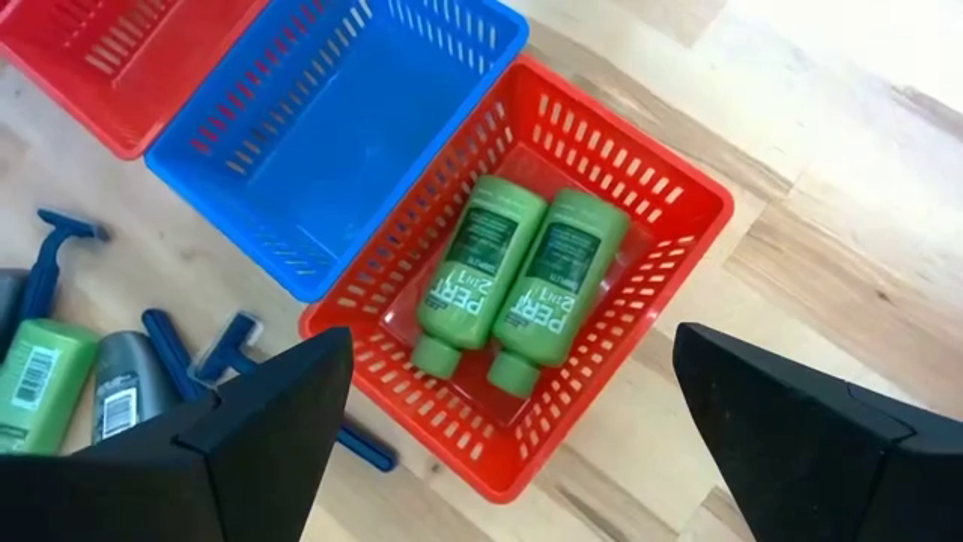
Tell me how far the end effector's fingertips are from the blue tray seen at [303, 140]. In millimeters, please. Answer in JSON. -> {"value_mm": 216}
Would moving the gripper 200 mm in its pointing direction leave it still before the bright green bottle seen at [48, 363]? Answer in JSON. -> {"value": false}
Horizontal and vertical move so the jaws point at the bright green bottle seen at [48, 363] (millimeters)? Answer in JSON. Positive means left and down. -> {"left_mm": 232, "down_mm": 77}
